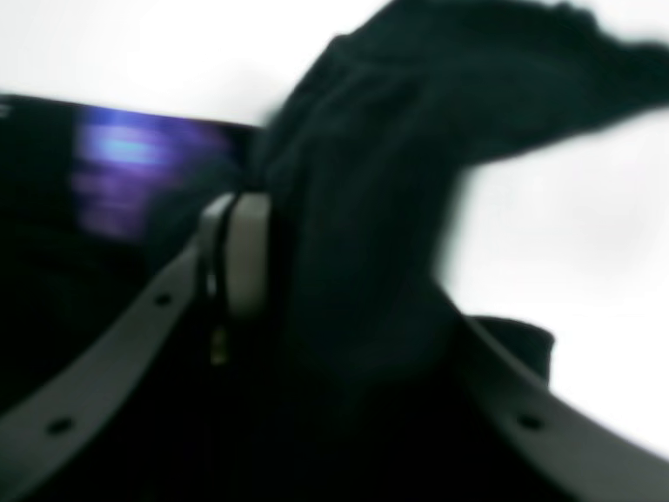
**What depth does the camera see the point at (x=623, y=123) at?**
24.6 centimetres

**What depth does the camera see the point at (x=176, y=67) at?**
24.3 centimetres

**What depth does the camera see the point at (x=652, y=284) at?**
24.3 centimetres

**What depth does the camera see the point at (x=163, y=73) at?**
24.3 centimetres

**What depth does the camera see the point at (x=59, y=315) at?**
22.3 centimetres

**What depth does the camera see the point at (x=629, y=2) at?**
24.8 centimetres

